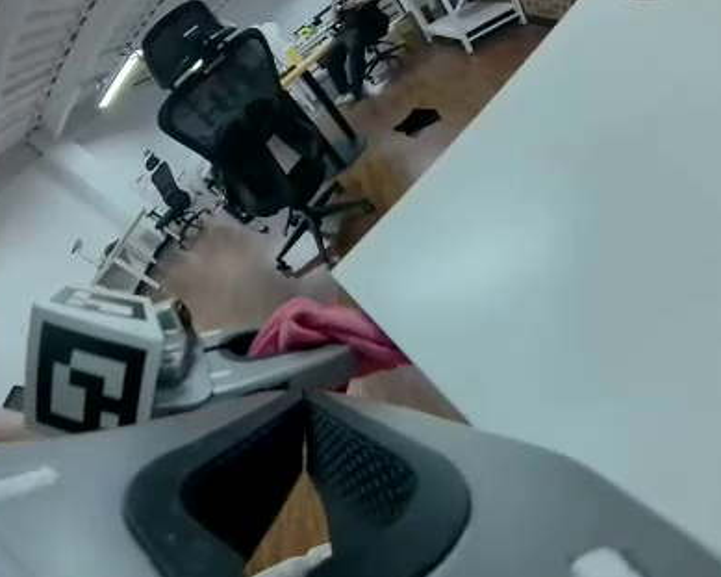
Pixel (334,219) sits 1.55 metres from the camera.
Of pixel (380,28) and pixel (273,281), the one sitting further away is pixel (380,28).
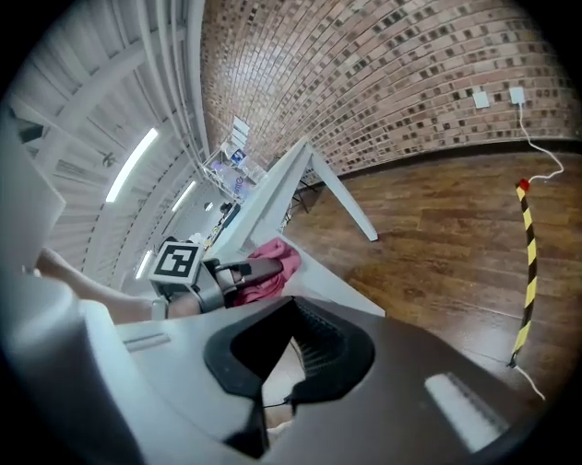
Pixel (314,191) sits 2.10 metres from the camera.
Of pixel (367,142) and pixel (292,123), the one sitting further away is pixel (292,123).
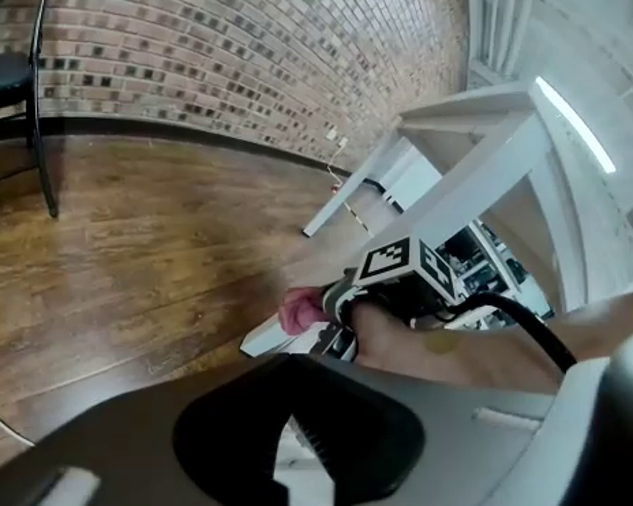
Pixel (265,236) sits 0.90 metres from the camera.
Of pixel (233,96) and pixel (164,197), the one sitting further away is pixel (233,96).
